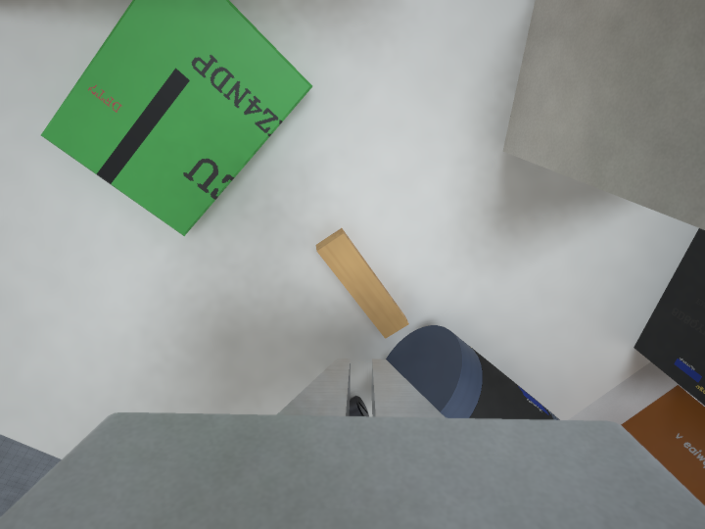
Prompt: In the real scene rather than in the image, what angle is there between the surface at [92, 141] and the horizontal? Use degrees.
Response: 0 deg

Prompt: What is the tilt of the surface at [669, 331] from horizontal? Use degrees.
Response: 90 deg

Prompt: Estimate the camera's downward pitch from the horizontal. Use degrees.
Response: 63 deg

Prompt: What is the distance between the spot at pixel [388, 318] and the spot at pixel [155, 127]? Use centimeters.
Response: 13.1 centimetres

